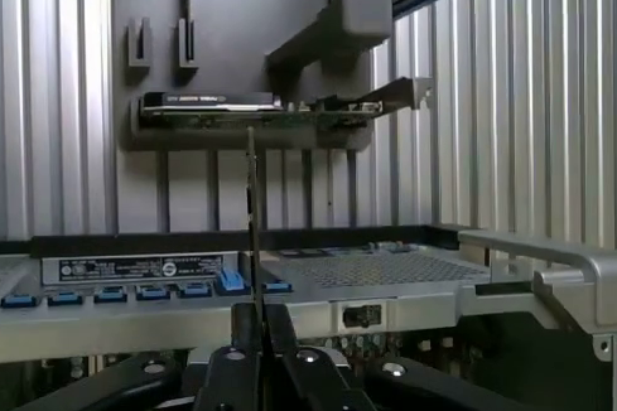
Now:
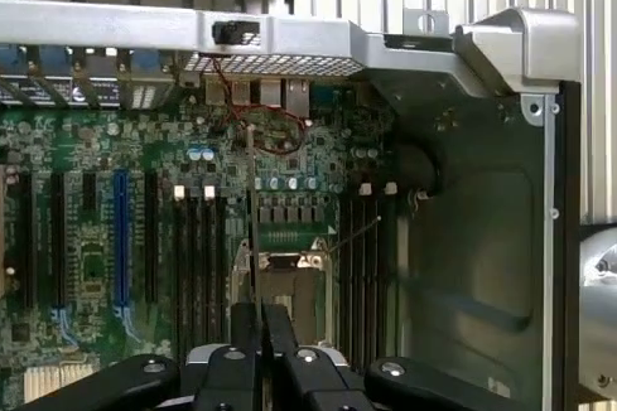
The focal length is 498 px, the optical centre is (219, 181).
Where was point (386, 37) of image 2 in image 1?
[477, 287]
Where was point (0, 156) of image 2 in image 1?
hidden
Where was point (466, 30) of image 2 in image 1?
[545, 280]
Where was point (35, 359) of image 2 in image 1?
out of view
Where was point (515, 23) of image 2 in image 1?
[585, 266]
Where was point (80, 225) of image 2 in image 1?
hidden
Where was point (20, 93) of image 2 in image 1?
hidden
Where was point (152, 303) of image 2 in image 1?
out of view
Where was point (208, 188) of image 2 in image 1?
hidden
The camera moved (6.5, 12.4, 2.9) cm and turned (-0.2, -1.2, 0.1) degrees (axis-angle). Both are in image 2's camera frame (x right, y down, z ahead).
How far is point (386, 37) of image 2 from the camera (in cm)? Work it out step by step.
Match in image 1: (477, 287)
Lens distortion: small
Without the rotation = (477, 287) rotated by (0.2, 1.2, -0.1) degrees = (490, 286)
Shift in y = 286 - 37 = 249 px
Pixels from centre = 286 - 181 = 105 px
Depth = (focal length * move down - pixels from centre * move ahead) / shift = (498 * 12.4 - 105 * 2.9) / 249 = (6175.2 - 304.5) / 249 = 5870.7 / 249 = 23.6 cm
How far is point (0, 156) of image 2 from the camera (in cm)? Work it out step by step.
Match in image 1: hidden, so can't triangulate
Depth by eye ≈ 33.0 cm
